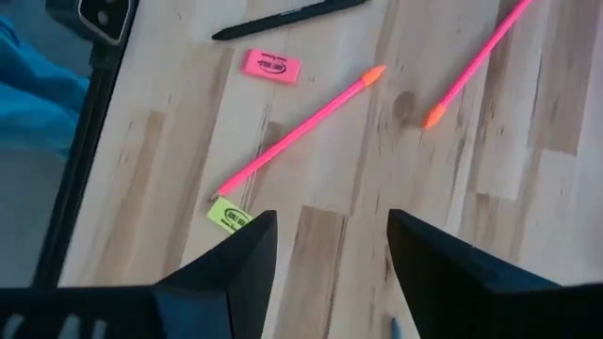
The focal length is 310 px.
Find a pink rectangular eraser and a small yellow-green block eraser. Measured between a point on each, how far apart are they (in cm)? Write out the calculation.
Pink rectangular eraser: pixel (271, 64), depth ≈ 26.0 cm
Small yellow-green block eraser: pixel (228, 216), depth ≈ 25.0 cm
Gap across the image ≈ 13.2 cm
Depth gap = 26.0 − 25.0 = 1.0 cm
Total distance = √(gap across the image² + depth gap²) = √(13.2² + 1.0²) = 13.2 cm
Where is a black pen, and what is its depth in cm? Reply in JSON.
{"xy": [286, 17], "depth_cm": 26.5}
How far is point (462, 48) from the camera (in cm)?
26.6
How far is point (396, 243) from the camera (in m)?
0.098
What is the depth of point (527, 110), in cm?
26.2
